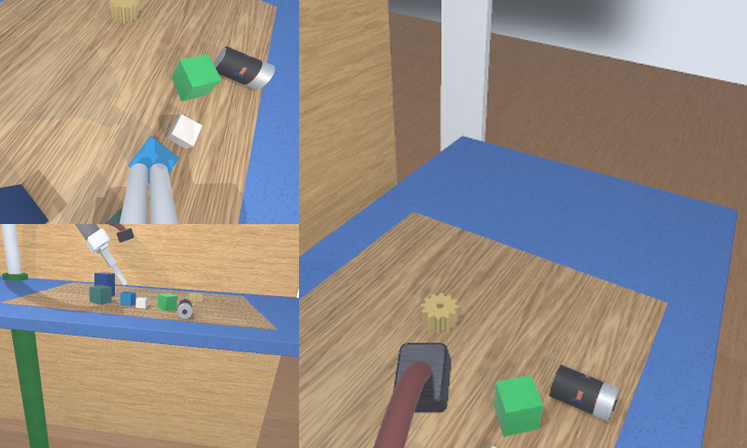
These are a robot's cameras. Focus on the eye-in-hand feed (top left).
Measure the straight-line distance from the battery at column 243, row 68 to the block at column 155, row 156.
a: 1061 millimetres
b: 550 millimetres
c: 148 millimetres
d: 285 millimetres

c: 148 millimetres

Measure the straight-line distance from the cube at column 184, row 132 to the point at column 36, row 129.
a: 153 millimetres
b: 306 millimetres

a: 153 millimetres

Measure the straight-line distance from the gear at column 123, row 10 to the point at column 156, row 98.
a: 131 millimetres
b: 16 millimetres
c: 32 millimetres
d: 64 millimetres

a: 131 millimetres

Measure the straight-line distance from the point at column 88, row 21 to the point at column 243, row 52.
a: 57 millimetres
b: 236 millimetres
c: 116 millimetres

b: 236 millimetres

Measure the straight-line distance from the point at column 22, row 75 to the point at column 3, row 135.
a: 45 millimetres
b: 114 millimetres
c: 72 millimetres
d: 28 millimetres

c: 72 millimetres

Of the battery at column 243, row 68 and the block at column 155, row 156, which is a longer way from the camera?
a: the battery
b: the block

a: the battery

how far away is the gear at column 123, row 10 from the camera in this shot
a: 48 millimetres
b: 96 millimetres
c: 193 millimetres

c: 193 millimetres

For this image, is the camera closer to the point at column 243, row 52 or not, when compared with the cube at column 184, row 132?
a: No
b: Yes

a: No

